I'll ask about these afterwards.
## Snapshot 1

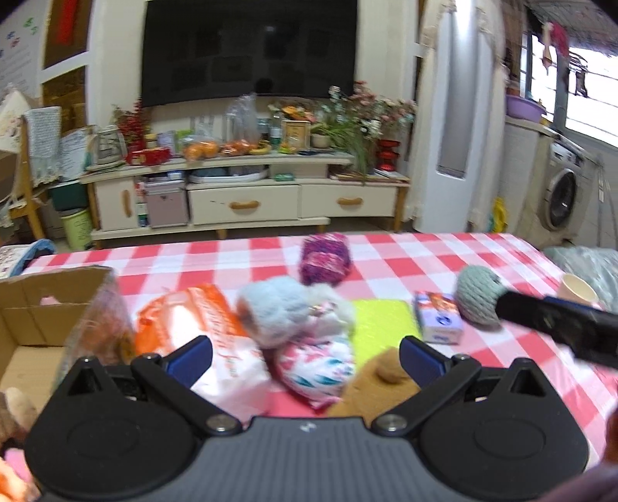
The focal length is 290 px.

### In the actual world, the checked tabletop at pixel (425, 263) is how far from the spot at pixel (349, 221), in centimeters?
111.8 cm.

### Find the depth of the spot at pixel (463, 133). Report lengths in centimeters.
117.3 cm.

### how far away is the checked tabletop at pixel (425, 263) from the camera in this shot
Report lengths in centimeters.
44.7 cm.

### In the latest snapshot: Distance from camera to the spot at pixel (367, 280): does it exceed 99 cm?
No.

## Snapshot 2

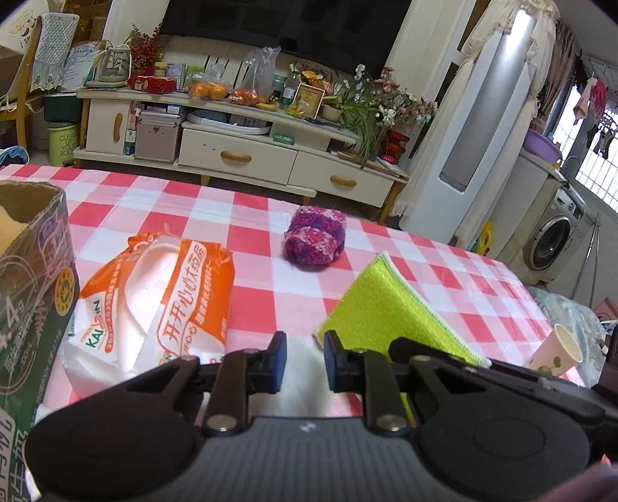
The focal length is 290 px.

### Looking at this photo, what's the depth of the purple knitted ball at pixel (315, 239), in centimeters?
31.1 cm.

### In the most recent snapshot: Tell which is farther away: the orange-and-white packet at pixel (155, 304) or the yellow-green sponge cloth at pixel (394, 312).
The yellow-green sponge cloth.

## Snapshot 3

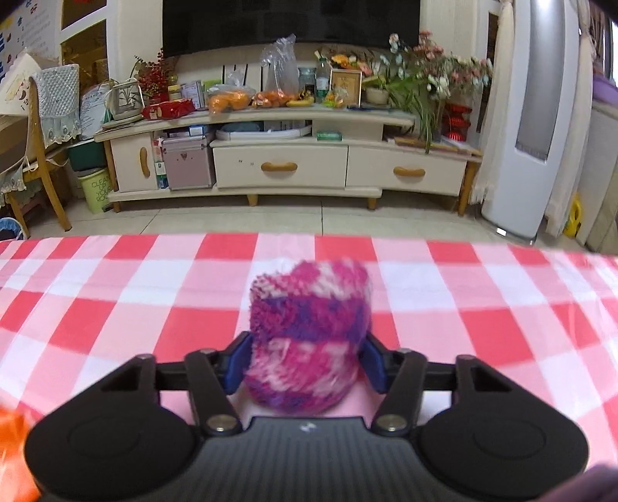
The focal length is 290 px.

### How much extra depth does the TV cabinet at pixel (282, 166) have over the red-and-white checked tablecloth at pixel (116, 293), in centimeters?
85.0 cm.

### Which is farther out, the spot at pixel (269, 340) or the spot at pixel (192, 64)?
The spot at pixel (192, 64).

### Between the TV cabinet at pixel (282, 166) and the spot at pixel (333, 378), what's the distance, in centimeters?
103.4 cm.

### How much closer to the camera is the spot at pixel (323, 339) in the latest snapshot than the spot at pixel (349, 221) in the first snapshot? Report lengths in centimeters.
141.5 cm.

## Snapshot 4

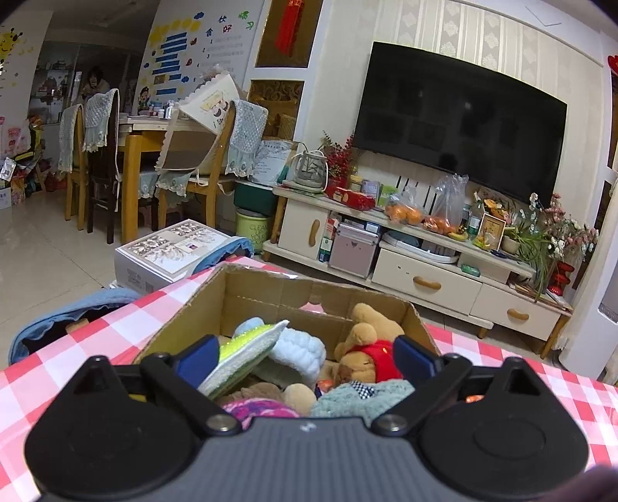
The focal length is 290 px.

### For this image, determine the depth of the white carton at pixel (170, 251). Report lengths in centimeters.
52.4 cm.

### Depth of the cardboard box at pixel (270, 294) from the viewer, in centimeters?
29.3 cm.

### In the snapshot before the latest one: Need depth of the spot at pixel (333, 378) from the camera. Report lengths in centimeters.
11.7 cm.

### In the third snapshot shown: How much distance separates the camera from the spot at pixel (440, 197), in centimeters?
121.4 cm.

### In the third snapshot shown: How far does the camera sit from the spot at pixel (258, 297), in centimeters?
12.8 cm.

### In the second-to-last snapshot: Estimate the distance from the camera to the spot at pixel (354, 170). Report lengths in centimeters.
106.8 cm.

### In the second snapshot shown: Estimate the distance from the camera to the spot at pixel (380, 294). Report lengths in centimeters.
20.1 cm.

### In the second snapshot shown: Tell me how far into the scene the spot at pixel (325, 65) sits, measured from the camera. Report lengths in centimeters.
117.3 cm.

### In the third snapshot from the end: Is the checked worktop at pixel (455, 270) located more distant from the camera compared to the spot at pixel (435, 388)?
Yes.

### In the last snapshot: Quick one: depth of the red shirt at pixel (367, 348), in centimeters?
22.9 cm.

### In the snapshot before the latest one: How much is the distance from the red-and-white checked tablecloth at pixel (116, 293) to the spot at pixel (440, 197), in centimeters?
132.7 cm.

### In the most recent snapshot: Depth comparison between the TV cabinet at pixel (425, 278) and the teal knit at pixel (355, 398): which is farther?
The TV cabinet.

